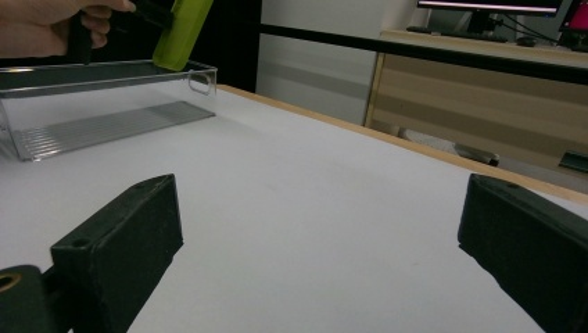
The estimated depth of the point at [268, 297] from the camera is 189 millimetres.
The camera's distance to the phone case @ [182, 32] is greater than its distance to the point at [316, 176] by 70 millimetres.
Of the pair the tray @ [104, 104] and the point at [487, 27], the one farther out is the point at [487, 27].
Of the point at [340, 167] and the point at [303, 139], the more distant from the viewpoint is the point at [303, 139].
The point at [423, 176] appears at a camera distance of 359 millimetres.
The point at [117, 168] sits 310 millimetres from the camera.
